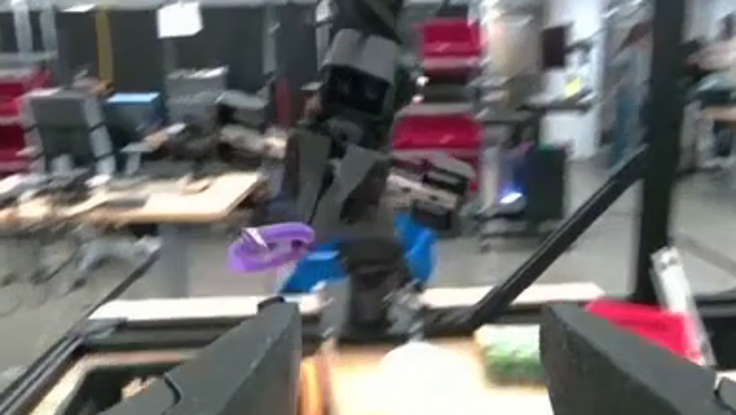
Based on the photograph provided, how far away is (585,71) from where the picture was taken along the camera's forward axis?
13.618 feet

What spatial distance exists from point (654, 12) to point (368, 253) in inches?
17.30

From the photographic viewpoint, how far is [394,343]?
77.1cm

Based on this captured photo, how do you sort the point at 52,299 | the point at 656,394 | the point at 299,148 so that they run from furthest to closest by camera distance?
the point at 52,299 > the point at 299,148 > the point at 656,394

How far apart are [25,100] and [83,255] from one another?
940mm

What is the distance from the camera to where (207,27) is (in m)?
4.358

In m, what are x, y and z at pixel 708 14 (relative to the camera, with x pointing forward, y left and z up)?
(4.778, -2.621, 1.488)

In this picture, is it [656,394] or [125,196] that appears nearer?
[656,394]

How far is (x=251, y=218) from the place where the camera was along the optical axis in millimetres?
2190

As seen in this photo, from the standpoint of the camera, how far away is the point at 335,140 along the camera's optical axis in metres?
0.427

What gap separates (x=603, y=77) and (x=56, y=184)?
11.589 feet

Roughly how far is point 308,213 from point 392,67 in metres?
0.114

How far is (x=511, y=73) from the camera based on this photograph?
412.6cm

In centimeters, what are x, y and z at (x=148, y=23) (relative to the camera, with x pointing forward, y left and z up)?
(435.4, 154.2, 128.3)

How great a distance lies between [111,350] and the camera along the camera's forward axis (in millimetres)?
764

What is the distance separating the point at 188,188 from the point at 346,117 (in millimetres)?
1904

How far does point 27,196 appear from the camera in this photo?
82.35 inches

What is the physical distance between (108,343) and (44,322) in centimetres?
259.2

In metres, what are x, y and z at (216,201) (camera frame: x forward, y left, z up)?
(2.039, 0.498, 0.018)

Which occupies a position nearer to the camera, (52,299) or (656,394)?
(656,394)

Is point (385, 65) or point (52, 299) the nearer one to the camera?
point (385, 65)

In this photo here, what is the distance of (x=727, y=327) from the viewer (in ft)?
2.638

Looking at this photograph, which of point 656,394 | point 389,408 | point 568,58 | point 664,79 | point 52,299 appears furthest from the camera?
point 568,58
